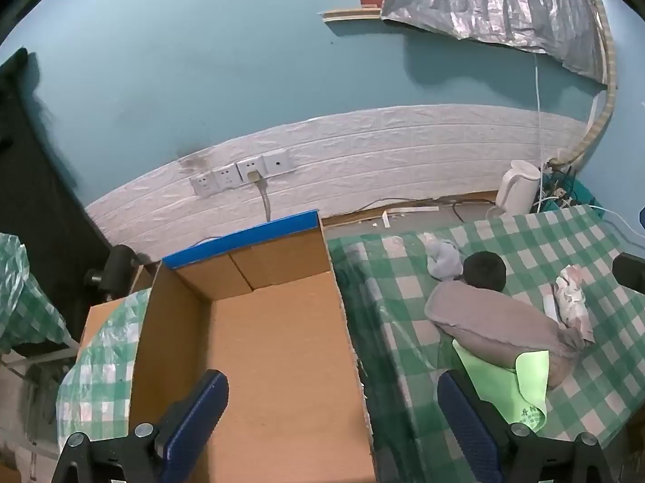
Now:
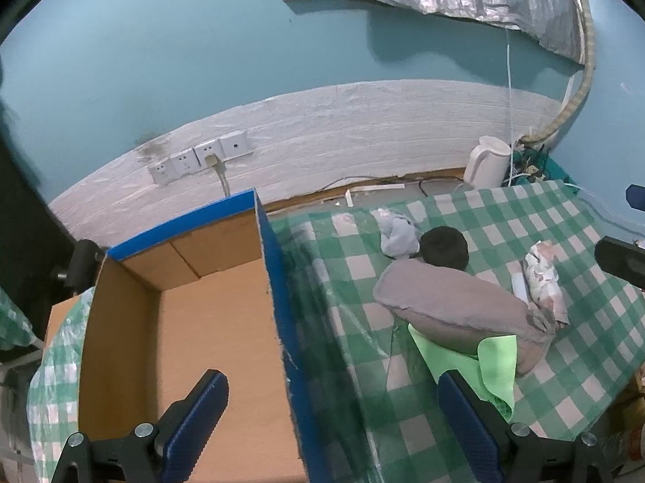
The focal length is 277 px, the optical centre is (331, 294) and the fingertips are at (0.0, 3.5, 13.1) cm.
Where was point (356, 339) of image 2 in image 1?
[407, 353]
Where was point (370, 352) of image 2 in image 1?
[419, 365]
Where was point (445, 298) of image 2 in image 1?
[487, 317]
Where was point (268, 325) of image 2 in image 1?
[329, 337]
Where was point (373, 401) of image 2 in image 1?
[421, 410]
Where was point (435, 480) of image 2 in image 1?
out of view
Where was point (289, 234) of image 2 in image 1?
[342, 254]
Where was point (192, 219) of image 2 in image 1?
[255, 234]
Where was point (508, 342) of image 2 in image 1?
[541, 357]
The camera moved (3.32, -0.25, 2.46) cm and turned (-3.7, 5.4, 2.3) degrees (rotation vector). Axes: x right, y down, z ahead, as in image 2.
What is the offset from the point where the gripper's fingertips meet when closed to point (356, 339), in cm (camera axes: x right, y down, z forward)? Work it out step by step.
Same point in image 1: (407, 353)
Lens distortion: too large to triangulate
Estimated depth: about 28.4 cm
Right of the camera = (x - centre x) * depth / focal length = (356 - 331) * 28.4 / 277 = 2.6 cm
Down from the camera = (y - centre y) * depth / focal length = (339 - 294) * 28.4 / 277 = 4.6 cm
Offset = (right, down, depth) - fingertips = (2.6, 4.6, 28.4) - (0.0, 3.5, 13.1) = (2.6, 1.1, 15.3) cm
If I closed now, would that point be between the fingertips? no
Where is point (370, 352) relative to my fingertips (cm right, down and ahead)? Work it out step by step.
Same point in image 1: (419, 365)
Lens distortion: too large to triangulate
Estimated depth: about 27.7 cm
Right of the camera: about 4.0 cm
Down from the camera: about 6.0 cm
Offset = (right, down, depth) - fingertips = (4.0, 6.0, 27.7) - (0.0, 3.5, 13.1) = (4.0, 2.5, 14.6) cm
If I closed now, would that point be between the fingertips? no
